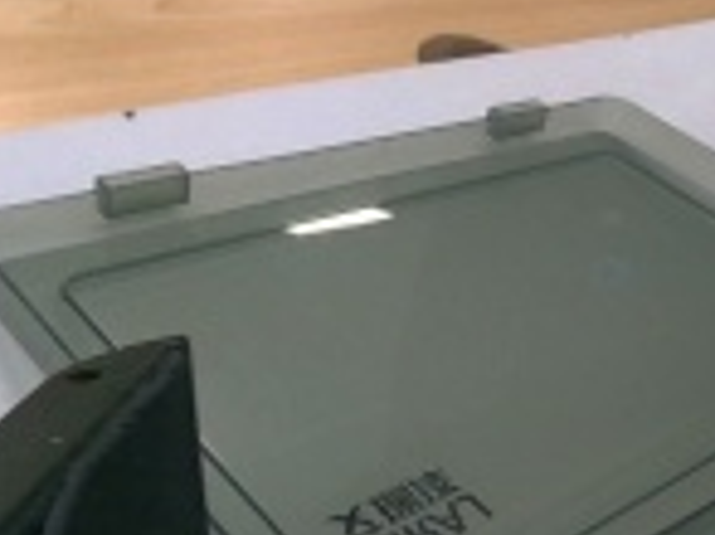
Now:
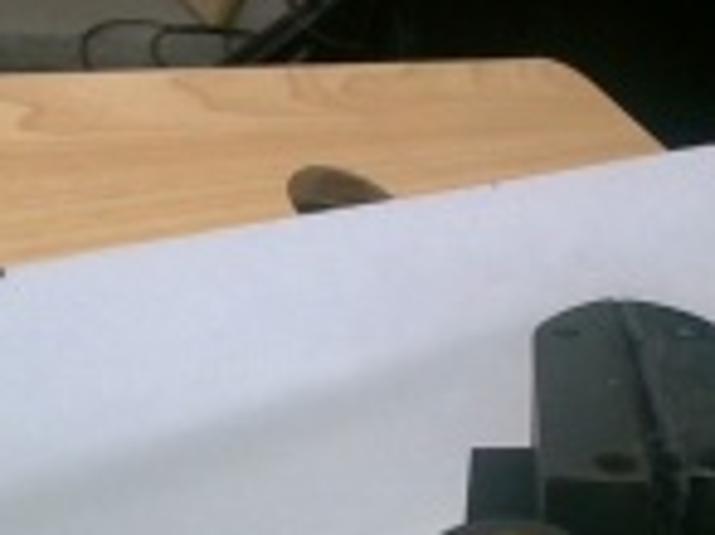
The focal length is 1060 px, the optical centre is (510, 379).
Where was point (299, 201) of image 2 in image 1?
[425, 58]
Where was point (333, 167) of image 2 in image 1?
[464, 35]
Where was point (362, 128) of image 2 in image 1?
[493, 0]
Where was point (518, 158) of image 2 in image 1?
[657, 20]
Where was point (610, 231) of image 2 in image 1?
out of view
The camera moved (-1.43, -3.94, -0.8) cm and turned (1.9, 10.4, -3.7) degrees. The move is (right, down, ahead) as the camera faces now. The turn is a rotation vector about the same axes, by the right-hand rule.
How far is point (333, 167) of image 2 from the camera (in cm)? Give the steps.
In image 1: (464, 35)
Lens distortion: small
With the camera's turn undone = (464, 35) rotated by (-1.9, -10.4, 3.7) degrees = (291, 58)
Parallax in y = 58 − 167 = -109 px
Pixels from centre = 58 − 379 = -321 px
Depth = (focal length × move down − pixels from centre × move ahead) ÷ parallax = (1060 × (-3.94) − (-321) × (-0.8)) ÷ (-109) = (-4176.4 − 256.8) ÷ (-109) = -4433.2 ÷ (-109) = 40.7 cm
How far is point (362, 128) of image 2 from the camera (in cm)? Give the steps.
In image 1: (493, 0)
Lens distortion: small
With the camera's turn undone = (493, 0) rotated by (-1.9, -10.4, 3.7) degrees = (323, 26)
Parallax in y = 26 − 128 = -102 px
Pixels from centre = 26 − 379 = -353 px
Depth = (focal length × move down − pixels from centre × move ahead) ÷ parallax = (1060 × (-3.94) − (-353) × (-0.8)) ÷ (-102) = (-4176.4 − 282.4) ÷ (-102) = -4458.8 ÷ (-102) = 43.7 cm
